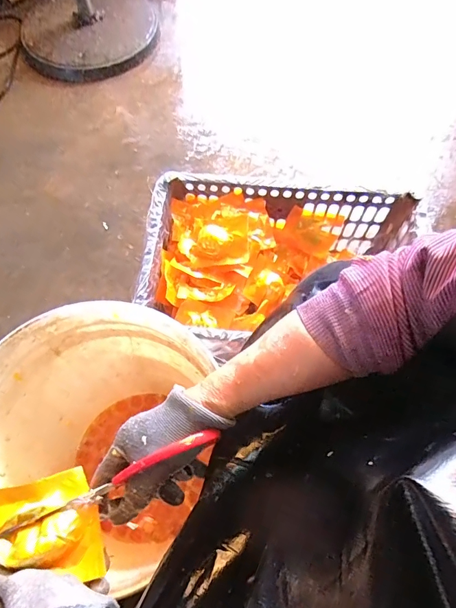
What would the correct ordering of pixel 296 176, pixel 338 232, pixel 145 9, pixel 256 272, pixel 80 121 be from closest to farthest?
pixel 256 272 < pixel 338 232 < pixel 296 176 < pixel 80 121 < pixel 145 9

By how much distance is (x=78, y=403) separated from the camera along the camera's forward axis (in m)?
0.622

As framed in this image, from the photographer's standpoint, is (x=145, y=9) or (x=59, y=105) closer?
(x=59, y=105)

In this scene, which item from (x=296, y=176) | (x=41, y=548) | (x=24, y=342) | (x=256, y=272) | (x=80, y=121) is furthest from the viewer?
(x=80, y=121)

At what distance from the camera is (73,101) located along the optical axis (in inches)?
49.02

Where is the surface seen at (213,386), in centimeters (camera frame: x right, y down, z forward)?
(-1.2, 7.0, 31.6)

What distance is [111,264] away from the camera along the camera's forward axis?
3.047ft

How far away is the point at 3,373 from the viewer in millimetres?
435

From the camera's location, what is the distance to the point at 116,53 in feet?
4.245

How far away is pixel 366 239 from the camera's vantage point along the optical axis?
31.98 inches

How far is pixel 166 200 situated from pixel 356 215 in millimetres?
352

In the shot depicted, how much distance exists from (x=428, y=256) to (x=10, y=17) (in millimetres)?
1772

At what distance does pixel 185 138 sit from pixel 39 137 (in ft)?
1.394

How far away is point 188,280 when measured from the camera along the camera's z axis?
0.690 m

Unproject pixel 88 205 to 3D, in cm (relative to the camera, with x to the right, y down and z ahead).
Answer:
(-36.9, -25.1, 103.2)

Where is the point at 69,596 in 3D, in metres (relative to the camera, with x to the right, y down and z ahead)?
(-0.105, 0.193, 0.224)

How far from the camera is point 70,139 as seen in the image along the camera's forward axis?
1160 mm

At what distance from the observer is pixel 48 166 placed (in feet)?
3.611

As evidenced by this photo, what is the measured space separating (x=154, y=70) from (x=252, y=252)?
0.951 meters

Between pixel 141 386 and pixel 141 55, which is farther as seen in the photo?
pixel 141 55

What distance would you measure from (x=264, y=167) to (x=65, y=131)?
1.942ft

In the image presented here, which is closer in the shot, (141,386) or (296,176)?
(141,386)

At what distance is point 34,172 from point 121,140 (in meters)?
0.263
